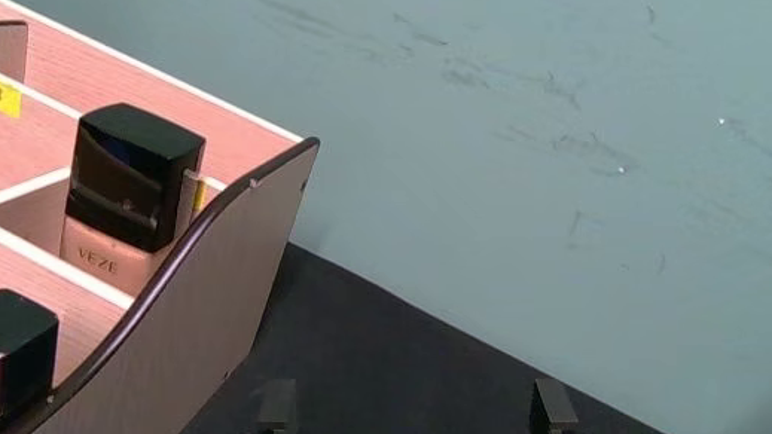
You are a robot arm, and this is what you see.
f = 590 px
**How broad is the cap at pixel (134, 156)?
(A) 0.056 m
(B) 0.079 m
(C) 0.039 m
(D) 0.027 m**
(C) 0.039 m

**What's the depth to the cap at pixel (134, 156)?
(A) 0.052 m
(B) 0.387 m
(C) 0.198 m
(D) 0.102 m**
(C) 0.198 m

